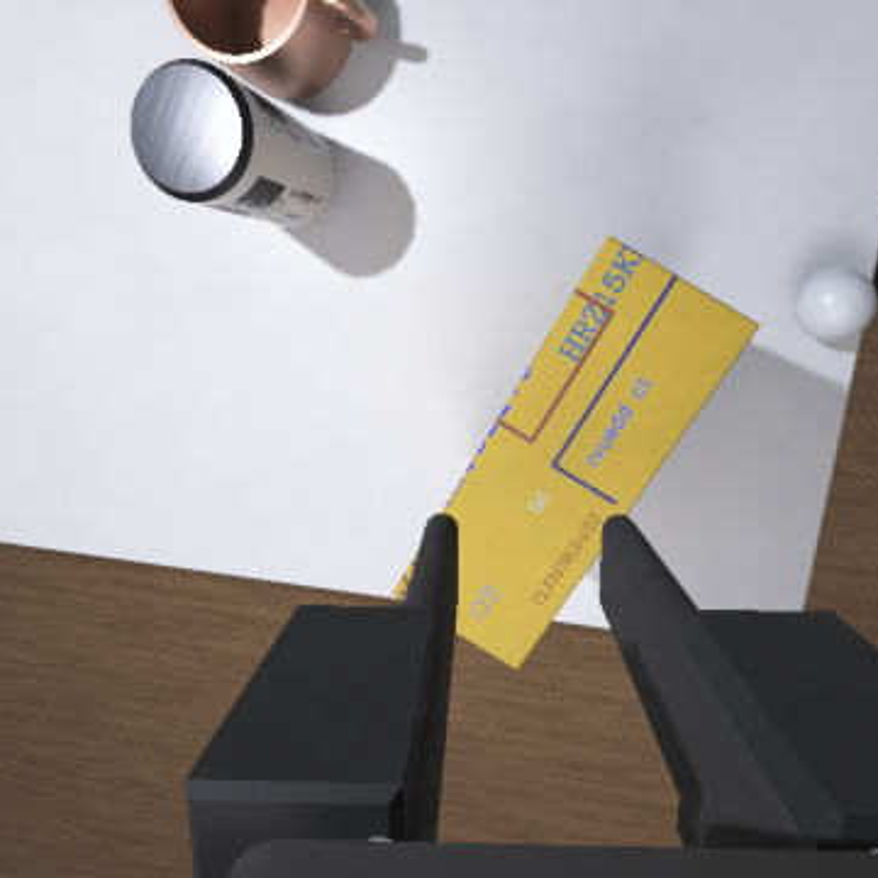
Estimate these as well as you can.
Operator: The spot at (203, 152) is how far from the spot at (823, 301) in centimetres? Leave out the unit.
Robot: 33.9
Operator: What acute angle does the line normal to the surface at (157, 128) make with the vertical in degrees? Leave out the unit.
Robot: 0
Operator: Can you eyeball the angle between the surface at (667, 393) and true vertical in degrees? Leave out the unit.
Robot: 90
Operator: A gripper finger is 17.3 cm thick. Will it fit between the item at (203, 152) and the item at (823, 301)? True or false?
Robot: True
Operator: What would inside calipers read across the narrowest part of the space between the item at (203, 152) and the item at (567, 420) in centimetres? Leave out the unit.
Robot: 17.0
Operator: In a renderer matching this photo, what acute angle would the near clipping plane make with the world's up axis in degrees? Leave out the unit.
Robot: 73
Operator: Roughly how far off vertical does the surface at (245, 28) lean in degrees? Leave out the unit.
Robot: 89
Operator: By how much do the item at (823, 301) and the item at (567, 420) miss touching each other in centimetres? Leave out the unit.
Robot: 7.0
